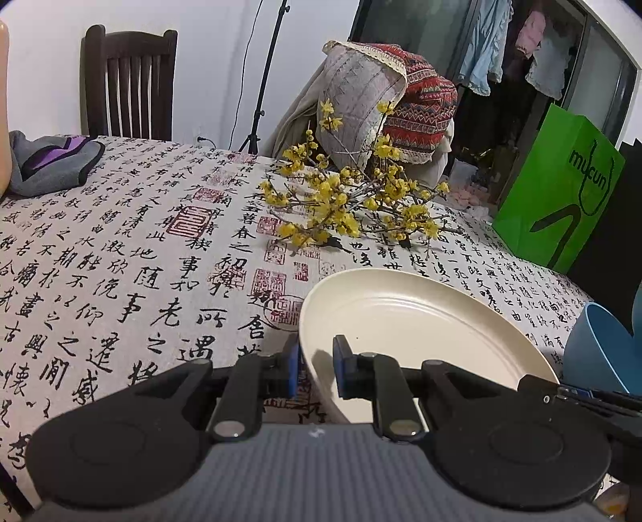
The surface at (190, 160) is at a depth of 40 cm.
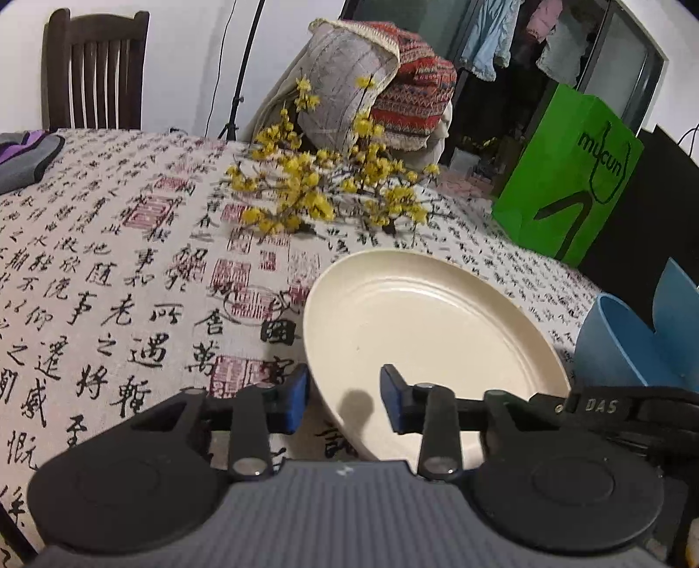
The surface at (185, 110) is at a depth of 122 cm.
